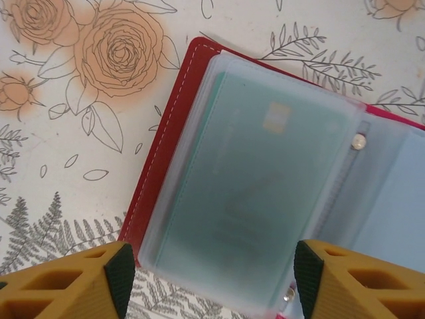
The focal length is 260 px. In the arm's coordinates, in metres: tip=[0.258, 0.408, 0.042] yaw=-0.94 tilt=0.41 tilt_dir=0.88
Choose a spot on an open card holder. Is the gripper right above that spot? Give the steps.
Open card holder: at (162, 133)
Where the gripper would land: (218, 239)
Gap right in the picture ≈ -0.023 m
Gap up in the picture ≈ 0.044 m
Picture right, in the arm's axes = (cos(yaw), sin(yaw)) = (cos(-0.94), sin(-0.94)) = (0.590, -0.808)
Picture up, in the arm's axes = (-sin(yaw), cos(yaw)) = (0.808, 0.590)
Move = gap right · picture right + gap up · picture up = -0.023 · (0.590, -0.808) + 0.044 · (0.808, 0.590) = (0.022, 0.045) m
New position = tip + move = (0.258, 0.408) + (0.022, 0.045) = (0.280, 0.453) m
Length of the move = √(0.022² + 0.045²) = 0.050 m
Lined up (within 0.02 m)? 0.050 ≥ 0.02, so no
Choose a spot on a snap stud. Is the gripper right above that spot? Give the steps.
Snap stud: at (359, 141)
Where the gripper would land: (218, 239)
Gap right in the picture ≈ 0.058 m
Gap up in the picture ≈ 0.041 m
Picture right, in the arm's axes = (cos(yaw), sin(yaw)) = (cos(-0.94), sin(-0.94)) = (0.590, -0.808)
Picture up, in the arm's axes = (-sin(yaw), cos(yaw)) = (0.808, 0.590)
Move = gap right · picture right + gap up · picture up = 0.058 · (0.590, -0.808) + 0.041 · (0.808, 0.590) = (0.067, -0.023) m
New position = tip + move = (0.258, 0.408) + (0.067, -0.023) = (0.325, 0.385) m
Length of the move = √(0.067² + (-0.023)²) = 0.071 m
Lined up (within 0.02 m)? 0.071 ≥ 0.02, so no
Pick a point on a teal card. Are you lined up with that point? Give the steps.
Teal card: at (259, 192)
Where the gripper would land: (218, 239)
Gap right in the picture ≈ 0.017 m
Gap up in the picture ≈ 0.020 m
Picture right, in the arm's axes = (cos(yaw), sin(yaw)) = (cos(-0.94), sin(-0.94)) = (0.590, -0.808)
Picture up, in the arm's axes = (-sin(yaw), cos(yaw)) = (0.808, 0.590)
Move = gap right · picture right + gap up · picture up = 0.017 · (0.590, -0.808) + 0.020 · (0.808, 0.590) = (0.026, -0.002) m
New position = tip + move = (0.258, 0.408) + (0.026, -0.002) = (0.284, 0.406) m
Length of the move = √(0.026² + (-0.002)²) = 0.026 m
Lined up (within 0.02 m)? 0.026 ≥ 0.02, so no
